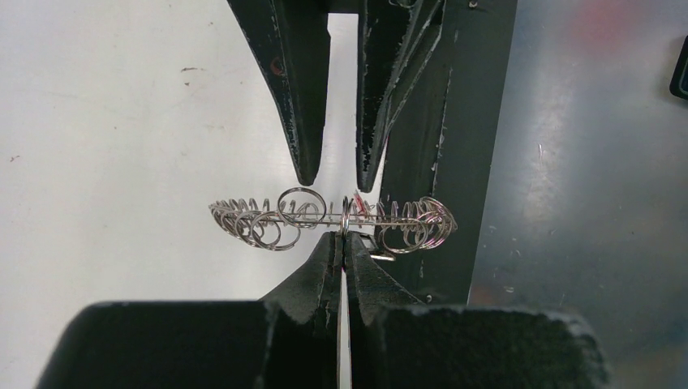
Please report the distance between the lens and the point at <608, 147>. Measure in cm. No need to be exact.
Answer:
43 cm.
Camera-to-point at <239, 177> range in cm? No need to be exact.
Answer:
39 cm.
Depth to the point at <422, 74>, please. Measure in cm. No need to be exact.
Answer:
40 cm.
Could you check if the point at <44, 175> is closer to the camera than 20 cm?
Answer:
No.
